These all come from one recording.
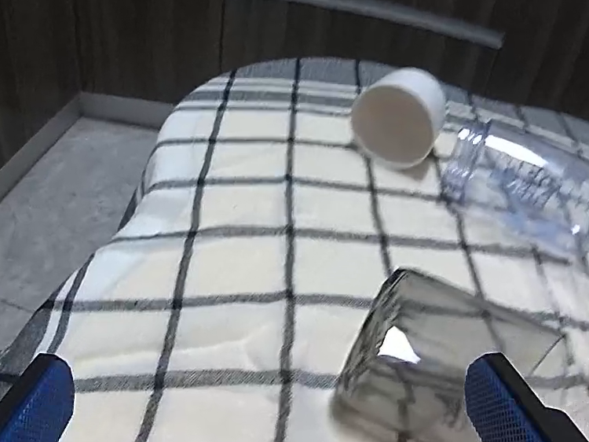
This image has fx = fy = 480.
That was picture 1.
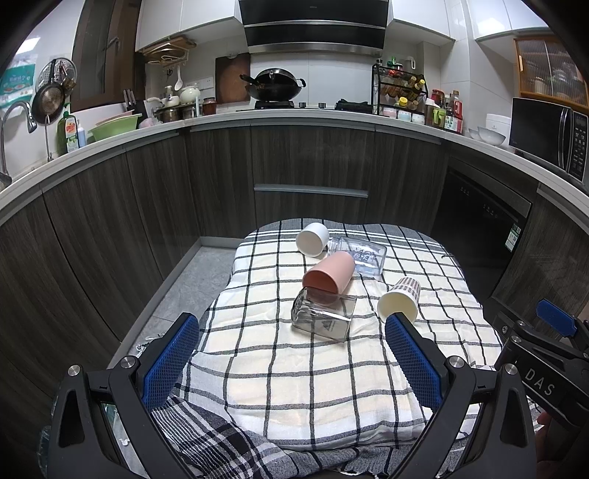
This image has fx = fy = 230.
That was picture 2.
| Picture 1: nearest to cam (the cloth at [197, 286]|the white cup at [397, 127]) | The cloth. |
